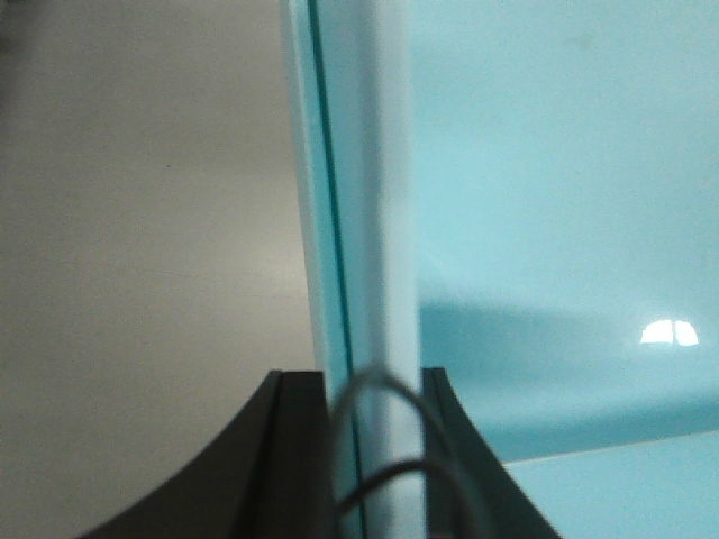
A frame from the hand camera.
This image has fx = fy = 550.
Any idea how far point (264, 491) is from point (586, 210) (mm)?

146 mm

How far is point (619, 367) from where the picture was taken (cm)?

19.1 cm

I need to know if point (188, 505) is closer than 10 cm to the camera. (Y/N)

Y

